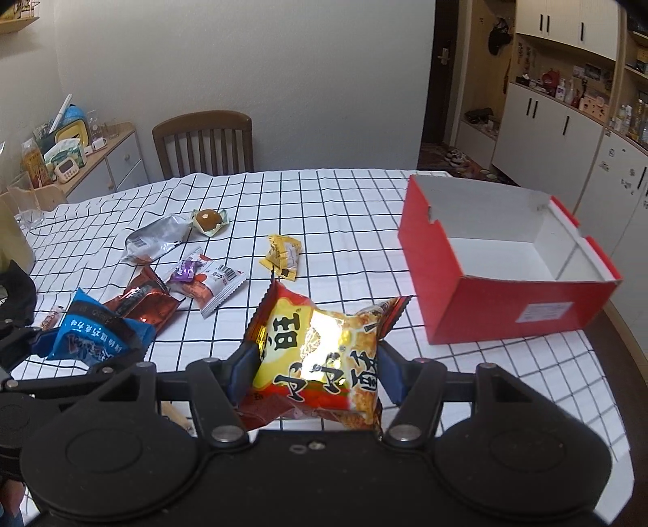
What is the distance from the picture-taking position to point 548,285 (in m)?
0.24

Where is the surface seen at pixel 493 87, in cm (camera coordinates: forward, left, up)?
(216.7, -172.8, 186.2)

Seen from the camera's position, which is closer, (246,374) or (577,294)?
(246,374)

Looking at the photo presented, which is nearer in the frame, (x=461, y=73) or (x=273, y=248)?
(x=273, y=248)

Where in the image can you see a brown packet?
(146, 300)

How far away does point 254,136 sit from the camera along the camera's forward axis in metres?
1.16

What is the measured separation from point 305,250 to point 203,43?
1.03 metres

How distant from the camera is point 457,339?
31.1cm

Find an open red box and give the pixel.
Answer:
(502, 308)

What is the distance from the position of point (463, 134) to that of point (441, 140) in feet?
1.04

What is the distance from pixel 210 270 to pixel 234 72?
3.288 feet

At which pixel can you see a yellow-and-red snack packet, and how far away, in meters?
(324, 348), 0.128 meters

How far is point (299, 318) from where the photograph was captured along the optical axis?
13.9 centimetres

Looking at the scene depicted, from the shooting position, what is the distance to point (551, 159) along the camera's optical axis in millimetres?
1525

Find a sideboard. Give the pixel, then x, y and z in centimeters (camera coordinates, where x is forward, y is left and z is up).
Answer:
[94, 158], at (75.7, 76.2, 40.3)

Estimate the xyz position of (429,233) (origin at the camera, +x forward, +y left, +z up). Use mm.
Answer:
(325, -127, 49)

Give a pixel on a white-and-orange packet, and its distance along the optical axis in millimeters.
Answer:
(214, 285), 349 millimeters

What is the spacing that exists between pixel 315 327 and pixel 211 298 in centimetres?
24.5

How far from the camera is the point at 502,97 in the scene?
207.8cm

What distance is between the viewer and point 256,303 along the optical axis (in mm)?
364

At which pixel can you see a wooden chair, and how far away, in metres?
[204, 142], 1.112 metres

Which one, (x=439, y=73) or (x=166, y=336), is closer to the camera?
(x=166, y=336)

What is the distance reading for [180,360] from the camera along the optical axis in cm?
30.2
